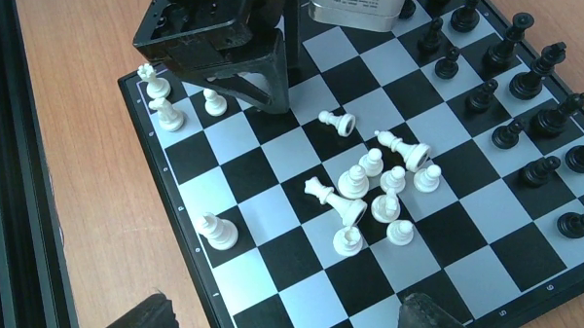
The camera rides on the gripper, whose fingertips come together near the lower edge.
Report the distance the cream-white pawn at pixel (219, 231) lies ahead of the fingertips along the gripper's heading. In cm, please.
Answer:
12.2 centimeters
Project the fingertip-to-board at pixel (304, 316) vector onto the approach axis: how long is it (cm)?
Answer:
9.9 centimeters
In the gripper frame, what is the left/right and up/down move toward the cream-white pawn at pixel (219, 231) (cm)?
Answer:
4.1 centimeters left; 5.6 centimeters down
